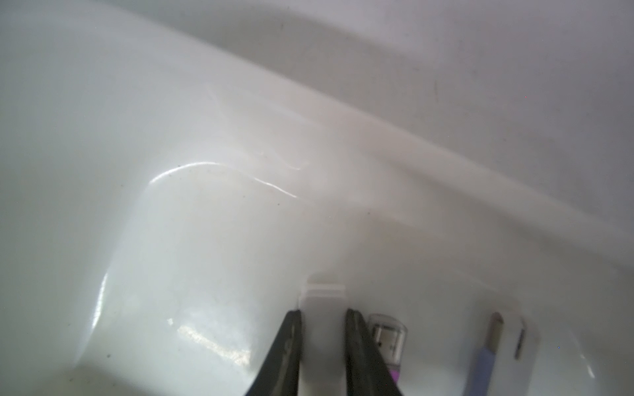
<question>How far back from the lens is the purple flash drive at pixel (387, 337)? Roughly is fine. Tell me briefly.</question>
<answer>Depth: 9 centimetres.</answer>
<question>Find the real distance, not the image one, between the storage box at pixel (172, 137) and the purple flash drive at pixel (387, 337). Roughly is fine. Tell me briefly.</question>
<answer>Around 12 centimetres, point to point.</answer>
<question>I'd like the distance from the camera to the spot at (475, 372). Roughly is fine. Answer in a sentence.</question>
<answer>It's 10 centimetres away.</answer>
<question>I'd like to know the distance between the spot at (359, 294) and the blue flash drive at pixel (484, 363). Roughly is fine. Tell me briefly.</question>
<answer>About 6 centimetres, straight-line.</answer>
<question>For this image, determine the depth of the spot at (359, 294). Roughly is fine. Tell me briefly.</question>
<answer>Somewhere near 10 centimetres.</answer>
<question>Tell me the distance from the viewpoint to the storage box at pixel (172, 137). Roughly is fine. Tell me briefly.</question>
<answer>Around 9 centimetres.</answer>
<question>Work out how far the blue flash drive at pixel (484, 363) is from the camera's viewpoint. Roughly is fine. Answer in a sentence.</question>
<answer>That's 10 centimetres.</answer>
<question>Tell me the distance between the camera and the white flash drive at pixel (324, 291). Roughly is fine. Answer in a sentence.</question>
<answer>It's roughly 9 centimetres from the lens.</answer>
